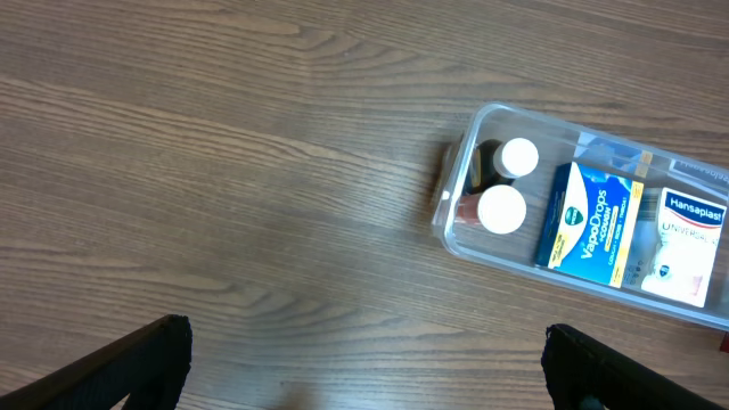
(1) My fingers vs the bottle near <505, 161>: how far apart, left to right?
[A] right: 0.11 m [B] left: 0.11 m
Solution: [A]
(2) Along the approach direction, how far must the gripper still advance to reach the bottle near <505, 161>?
[A] 0.20 m [B] 0.13 m
Solution: [A]
